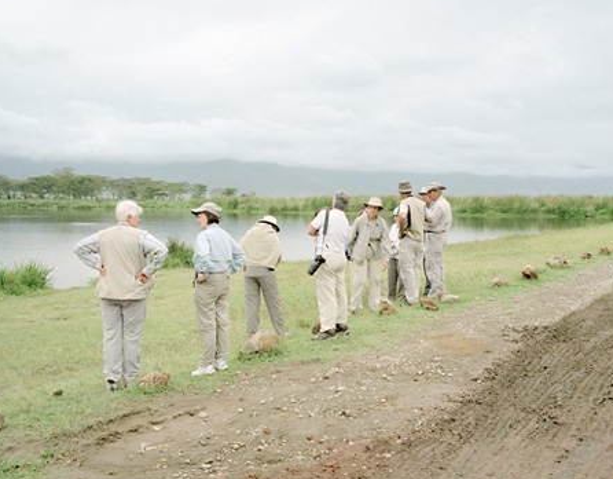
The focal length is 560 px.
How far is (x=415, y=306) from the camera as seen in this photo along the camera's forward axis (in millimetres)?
10368

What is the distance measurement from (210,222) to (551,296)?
7.02 meters

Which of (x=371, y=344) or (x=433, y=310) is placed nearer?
(x=371, y=344)

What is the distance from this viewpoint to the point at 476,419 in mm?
5062

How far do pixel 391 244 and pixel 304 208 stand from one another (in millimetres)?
62412

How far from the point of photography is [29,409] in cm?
576

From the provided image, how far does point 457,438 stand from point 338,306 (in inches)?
154

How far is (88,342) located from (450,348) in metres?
6.62

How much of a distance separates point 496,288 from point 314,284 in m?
4.98

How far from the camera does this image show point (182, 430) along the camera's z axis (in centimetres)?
513

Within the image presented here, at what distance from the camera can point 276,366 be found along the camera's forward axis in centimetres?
697

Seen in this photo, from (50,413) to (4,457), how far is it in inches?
38.5

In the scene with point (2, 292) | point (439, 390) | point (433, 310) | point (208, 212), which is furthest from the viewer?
point (2, 292)

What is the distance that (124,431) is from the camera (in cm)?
510

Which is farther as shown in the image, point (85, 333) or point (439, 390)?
point (85, 333)

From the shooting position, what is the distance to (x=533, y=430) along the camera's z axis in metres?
4.78

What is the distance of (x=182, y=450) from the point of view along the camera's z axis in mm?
4694

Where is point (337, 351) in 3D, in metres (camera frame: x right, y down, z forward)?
(0.40, 1.49, 7.52)

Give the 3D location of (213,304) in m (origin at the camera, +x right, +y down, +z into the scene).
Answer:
(-1.17, 0.82, 6.94)

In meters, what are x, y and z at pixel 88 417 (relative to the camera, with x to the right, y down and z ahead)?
(-2.17, 1.77, 5.47)

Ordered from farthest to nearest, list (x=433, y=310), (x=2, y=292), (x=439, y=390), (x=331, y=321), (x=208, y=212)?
(x=2, y=292), (x=433, y=310), (x=331, y=321), (x=208, y=212), (x=439, y=390)

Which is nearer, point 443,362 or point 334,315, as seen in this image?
point 443,362

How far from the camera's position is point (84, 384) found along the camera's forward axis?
6755mm
